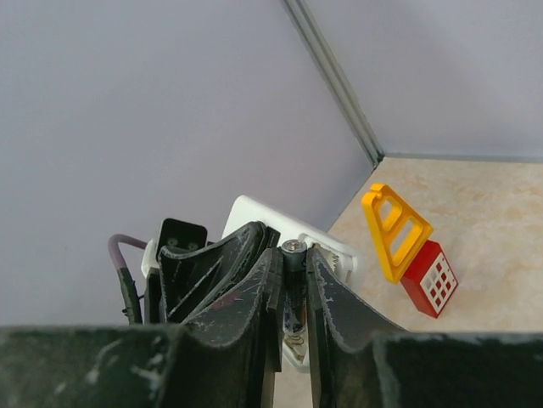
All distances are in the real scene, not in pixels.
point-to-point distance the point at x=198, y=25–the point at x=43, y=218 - 39 centimetres.
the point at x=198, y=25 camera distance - 63 centimetres.
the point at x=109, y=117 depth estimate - 57 centimetres.
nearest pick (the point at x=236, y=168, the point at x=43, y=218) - The point at x=43, y=218.
